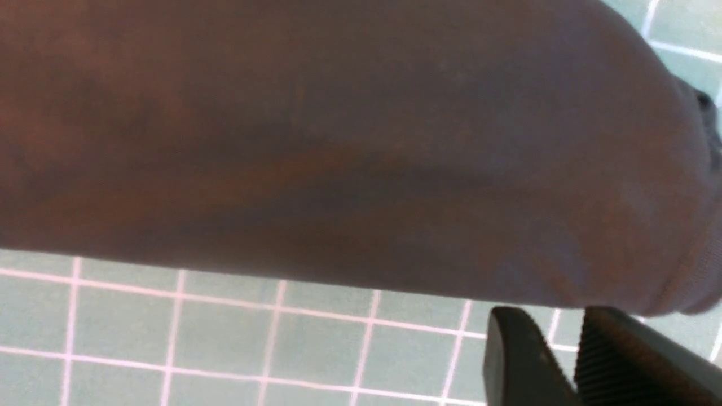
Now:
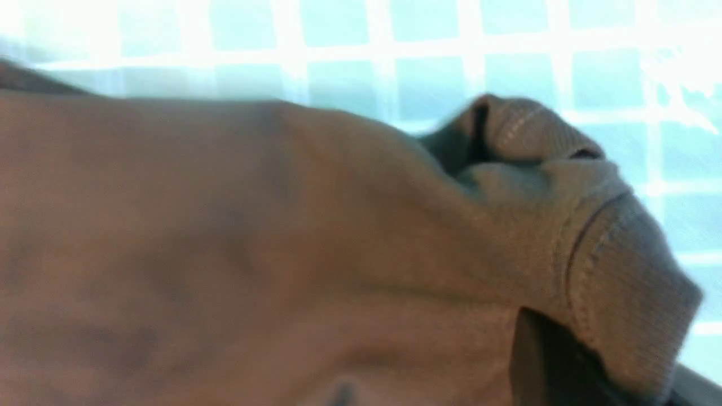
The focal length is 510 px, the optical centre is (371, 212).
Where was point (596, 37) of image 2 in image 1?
out of view
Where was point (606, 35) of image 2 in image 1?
out of view
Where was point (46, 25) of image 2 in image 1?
out of view
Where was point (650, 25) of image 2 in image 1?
out of view
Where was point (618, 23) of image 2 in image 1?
out of view
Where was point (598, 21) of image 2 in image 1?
out of view
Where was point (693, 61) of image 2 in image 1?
out of view
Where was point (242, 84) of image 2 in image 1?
out of view
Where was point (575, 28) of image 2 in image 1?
out of view
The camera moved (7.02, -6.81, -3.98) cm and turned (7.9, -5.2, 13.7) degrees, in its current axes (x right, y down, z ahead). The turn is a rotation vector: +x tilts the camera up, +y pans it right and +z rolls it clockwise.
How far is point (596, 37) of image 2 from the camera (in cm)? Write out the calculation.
In image 1: out of view, so can't triangulate
Estimated depth ≈ 27.3 cm
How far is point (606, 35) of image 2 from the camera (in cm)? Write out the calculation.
In image 1: out of view, so can't triangulate
Estimated depth ≈ 27.4 cm
